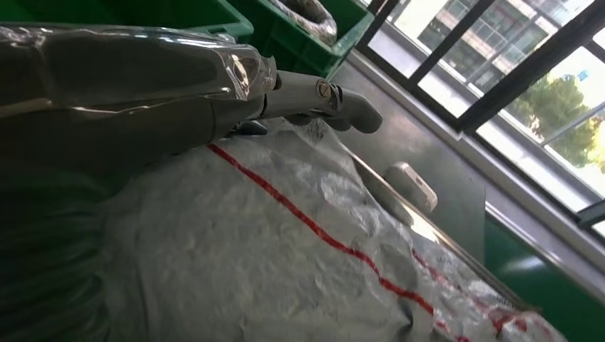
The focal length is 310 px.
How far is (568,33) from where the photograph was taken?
1687 millimetres

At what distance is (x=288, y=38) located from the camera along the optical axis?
389 mm

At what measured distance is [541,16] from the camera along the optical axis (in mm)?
1709

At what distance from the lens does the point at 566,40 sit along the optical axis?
1.704 metres

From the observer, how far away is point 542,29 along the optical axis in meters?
1.729

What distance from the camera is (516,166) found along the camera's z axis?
2251mm

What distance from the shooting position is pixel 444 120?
2211 millimetres

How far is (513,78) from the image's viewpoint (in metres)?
1.900
